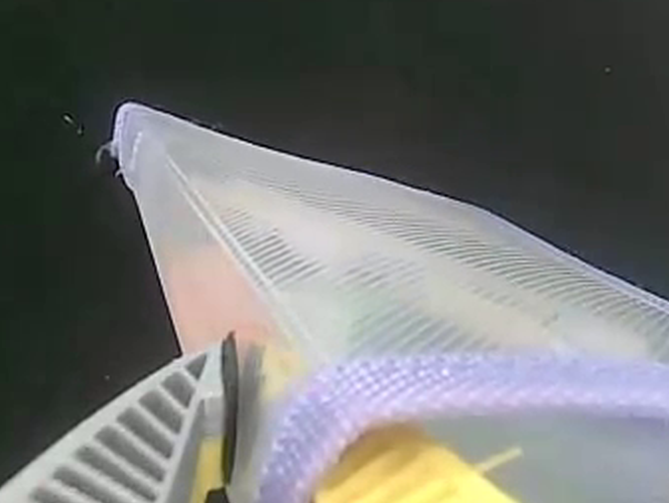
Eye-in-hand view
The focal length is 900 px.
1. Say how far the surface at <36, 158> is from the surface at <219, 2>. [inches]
3.7 inches
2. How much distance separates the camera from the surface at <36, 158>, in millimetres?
322 millimetres
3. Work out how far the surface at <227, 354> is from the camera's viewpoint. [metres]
0.140 metres
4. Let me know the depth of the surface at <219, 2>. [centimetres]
35.1 centimetres
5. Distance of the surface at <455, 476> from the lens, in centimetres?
10.0 centimetres
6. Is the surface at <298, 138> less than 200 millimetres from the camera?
no
